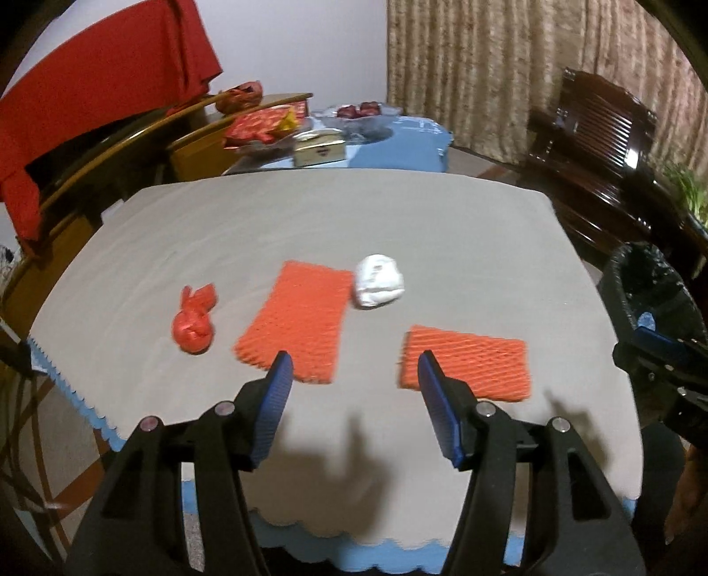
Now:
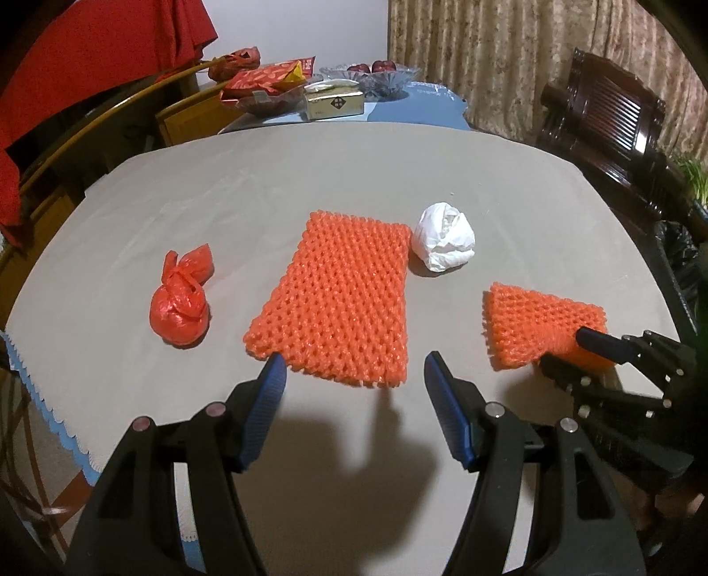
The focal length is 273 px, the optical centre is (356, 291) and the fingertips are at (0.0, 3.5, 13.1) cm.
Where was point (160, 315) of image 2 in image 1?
[179, 331]
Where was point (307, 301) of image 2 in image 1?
[275, 326]
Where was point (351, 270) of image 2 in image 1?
[306, 306]
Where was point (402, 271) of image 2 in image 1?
[342, 306]
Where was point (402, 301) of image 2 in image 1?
[339, 328]
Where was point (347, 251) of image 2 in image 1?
[305, 291]
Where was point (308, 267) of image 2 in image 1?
[278, 303]
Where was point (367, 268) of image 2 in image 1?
[317, 304]
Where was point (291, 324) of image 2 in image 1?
[263, 341]
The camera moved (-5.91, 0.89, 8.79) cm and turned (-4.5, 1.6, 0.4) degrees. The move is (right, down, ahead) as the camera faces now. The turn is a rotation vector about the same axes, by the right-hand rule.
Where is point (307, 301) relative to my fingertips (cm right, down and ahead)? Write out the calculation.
Same point in image 1: (275, 326)
Lens distortion: too large to triangulate
Depth by eye ≈ 19.0 cm
Right of the camera = (x - centre x) × depth / focal length = (307 - 356) × 19.0 / 273 = -3.4 cm
Down from the camera = (y - centre y) × depth / focal length = (301 - 291) × 19.0 / 273 = 0.7 cm
From the fingertips = (right, down, depth) - fingertips = (-3.4, 0.7, 19.0) - (0.0, 3.5, 13.1) = (-3.4, -2.8, 5.9) cm
Between the fingers? no
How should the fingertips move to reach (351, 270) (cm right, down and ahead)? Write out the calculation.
Same point in image 1: (306, 306)
Lens distortion: small
Corrected for the turn = (306, 306) rotated by (4.5, -1.6, -0.4) degrees = (298, 285)
Parallax in x = 298 - 351 = -53 px
Pixels from centre = 298 - 356 = -58 px
Depth = (focal length × move right - pixels from centre × move ahead) / parallax = (273 × (-5.91) - (-58) × 8.79) / (-53) = (-1613.43 - (-509.82)) / (-53) = -1103.61 / (-53) = 20.8 cm
Right of the camera = (x - centre x) × depth / focal length = (351 - 356) × 20.8 / 273 = -0.4 cm
Down from the camera = (y - centre y) × depth / focal length = (270 - 291) × 20.8 / 273 = -1.6 cm
From the fingertips = (right, down, depth) - fingertips = (-0.4, -1.6, 20.8) - (0.0, 3.5, 13.1) = (-0.4, -5.1, 7.7) cm
Between the fingers? no
